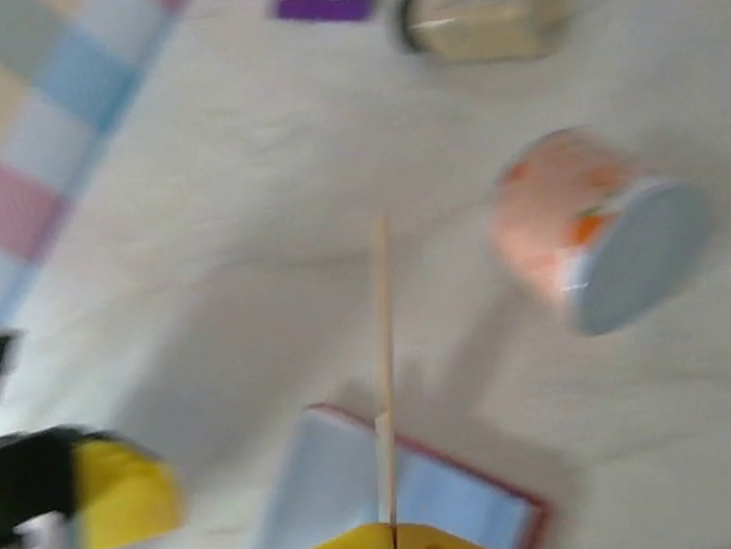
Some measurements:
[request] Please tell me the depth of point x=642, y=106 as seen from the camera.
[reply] 35 centimetres
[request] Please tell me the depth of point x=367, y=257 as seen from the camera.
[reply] 42 centimetres
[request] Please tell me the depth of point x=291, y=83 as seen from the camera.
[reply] 55 centimetres
